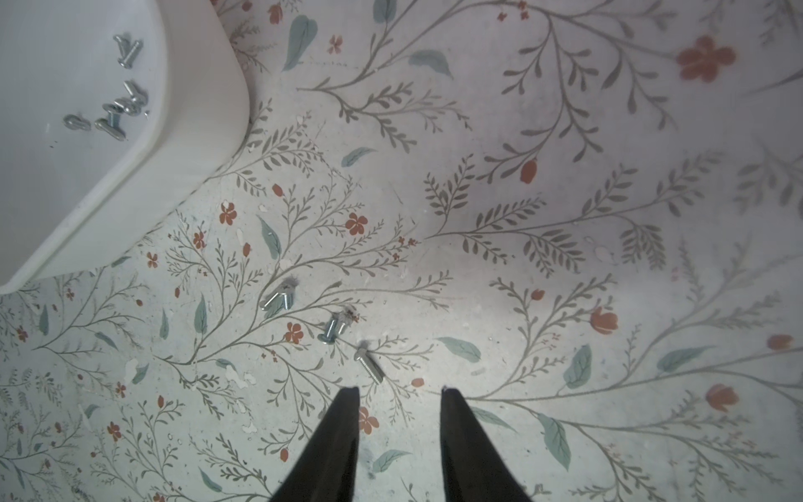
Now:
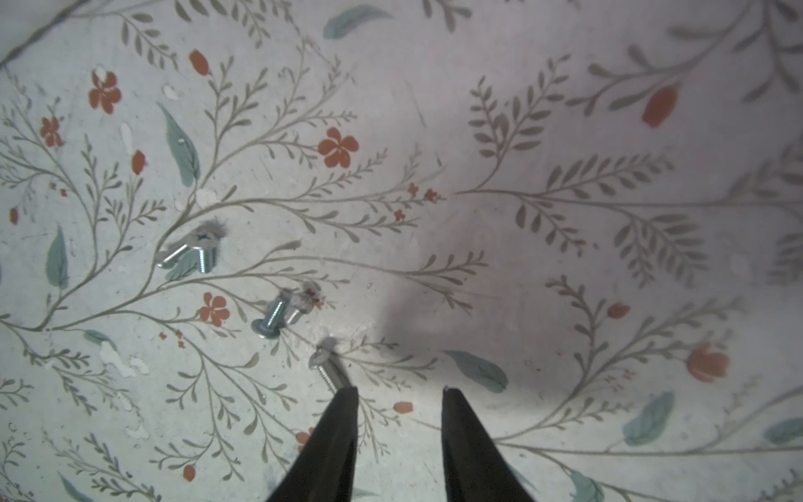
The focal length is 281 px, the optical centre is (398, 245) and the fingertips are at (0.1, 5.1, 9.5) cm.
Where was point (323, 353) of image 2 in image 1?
[362, 352]
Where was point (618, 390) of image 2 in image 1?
[552, 349]
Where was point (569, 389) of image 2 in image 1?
[521, 353]
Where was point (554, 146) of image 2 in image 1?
[475, 203]
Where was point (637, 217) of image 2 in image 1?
[533, 235]
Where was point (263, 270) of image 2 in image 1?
[321, 303]
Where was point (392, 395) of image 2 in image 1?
[410, 375]
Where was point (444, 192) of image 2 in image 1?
[419, 239]
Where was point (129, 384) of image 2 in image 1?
[244, 393]
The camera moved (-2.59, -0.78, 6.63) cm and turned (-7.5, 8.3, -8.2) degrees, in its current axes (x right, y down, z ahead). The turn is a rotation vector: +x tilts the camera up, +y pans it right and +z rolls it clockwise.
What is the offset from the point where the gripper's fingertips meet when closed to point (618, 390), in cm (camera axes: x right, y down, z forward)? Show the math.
In image 1: (552, 349)
Lens distortion: small
With the camera's turn undone = (552, 349) rotated by (7.5, -8.3, 8.2) degrees = (486, 320)
Parallax in x = 486 - 618 = -132 px
Pixels from centre = 486 - 398 = 88 px
Depth = (focal length * move right - pixels from centre * move ahead) / parallax = (281 * (-2.59) - 88 * 6.63) / (-132) = (-727.79 - 583.44) / (-132) = -1311.23 / (-132) = 9.9 cm
Right of the camera ≈ 7.8 cm
Down from the camera ≈ 4.8 cm
From the fingertips = (right, down, depth) - fingertips = (7.8, 4.8, 9.9) - (0.1, 5.1, 9.5) = (7.7, -0.3, 0.4) cm
Is that point where the fingertips would close? no
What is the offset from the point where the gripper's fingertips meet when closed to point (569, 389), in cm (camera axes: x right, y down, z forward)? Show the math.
In image 1: (521, 353)
Lens distortion: small
With the camera's turn undone = (521, 353) rotated by (7.5, -8.3, 8.2) degrees = (459, 321)
Parallax in x = 459 - 569 = -110 px
Pixels from centre = 459 - 398 = 61 px
Depth = (focal length * move right - pixels from centre * move ahead) / parallax = (281 * (-2.59) - 61 * 6.63) / (-110) = (-727.79 - 404.43) / (-110) = -1132.22 / (-110) = 10.3 cm
Right of the camera ≈ 6.3 cm
Down from the camera ≈ 4.9 cm
From the fingertips = (right, down, depth) - fingertips = (6.3, 4.9, 10.3) - (0.1, 5.1, 9.5) = (6.2, -0.2, 0.8) cm
Is that point where the fingertips would close? no
